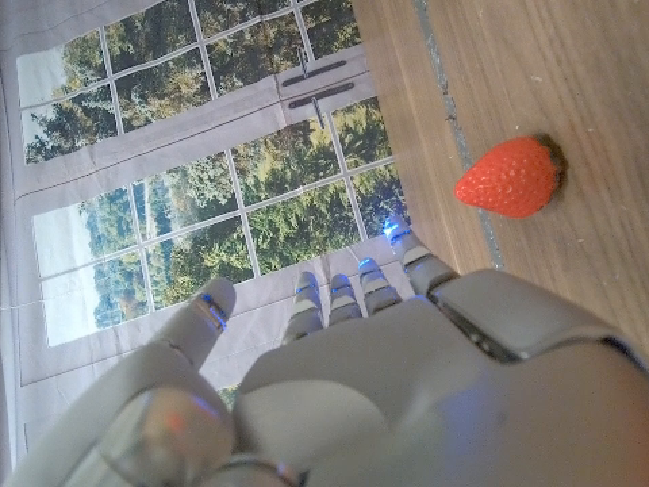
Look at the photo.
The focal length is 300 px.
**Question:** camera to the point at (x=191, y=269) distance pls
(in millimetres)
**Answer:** 538 millimetres.

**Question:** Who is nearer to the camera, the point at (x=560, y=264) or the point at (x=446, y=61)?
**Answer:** The point at (x=560, y=264).

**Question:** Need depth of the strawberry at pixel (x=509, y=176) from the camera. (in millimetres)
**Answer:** 156 millimetres.

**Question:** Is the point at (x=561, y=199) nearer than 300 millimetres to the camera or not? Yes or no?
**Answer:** Yes.

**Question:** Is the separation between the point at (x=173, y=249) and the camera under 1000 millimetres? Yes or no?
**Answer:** Yes.

